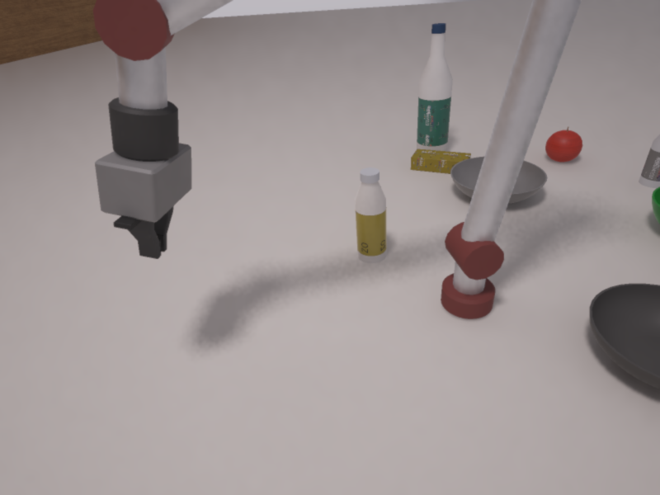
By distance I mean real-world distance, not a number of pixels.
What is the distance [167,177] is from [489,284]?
443 millimetres

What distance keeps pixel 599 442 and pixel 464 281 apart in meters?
0.23

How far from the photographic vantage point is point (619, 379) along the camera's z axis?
1.603 feet

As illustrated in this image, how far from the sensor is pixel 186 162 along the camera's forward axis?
1.485ft

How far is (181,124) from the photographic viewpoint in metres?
1.48

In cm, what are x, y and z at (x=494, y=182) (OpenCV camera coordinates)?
(19.2, -7.6, 48.9)

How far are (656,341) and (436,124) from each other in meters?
0.64

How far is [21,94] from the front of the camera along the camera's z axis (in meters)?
2.17

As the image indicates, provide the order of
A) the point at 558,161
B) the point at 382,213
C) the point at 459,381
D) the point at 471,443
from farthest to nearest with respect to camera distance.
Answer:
the point at 558,161 > the point at 382,213 > the point at 459,381 > the point at 471,443

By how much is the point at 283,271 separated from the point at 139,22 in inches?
17.47

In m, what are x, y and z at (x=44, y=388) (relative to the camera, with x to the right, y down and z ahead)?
(-0.372, 0.184, 0.545)

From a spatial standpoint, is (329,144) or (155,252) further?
(329,144)

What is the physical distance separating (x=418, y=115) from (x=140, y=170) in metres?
0.78

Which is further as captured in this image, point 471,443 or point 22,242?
point 22,242

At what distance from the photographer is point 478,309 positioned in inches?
22.54

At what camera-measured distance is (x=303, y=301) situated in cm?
64.7

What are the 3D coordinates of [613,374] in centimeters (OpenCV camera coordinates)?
(33.5, 14.9, 49.5)

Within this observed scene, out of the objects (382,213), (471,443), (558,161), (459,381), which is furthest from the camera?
(558,161)

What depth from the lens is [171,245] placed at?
814 millimetres

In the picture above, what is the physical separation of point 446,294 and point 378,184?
0.649 ft

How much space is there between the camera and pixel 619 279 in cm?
63.1

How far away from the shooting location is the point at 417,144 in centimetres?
105.1
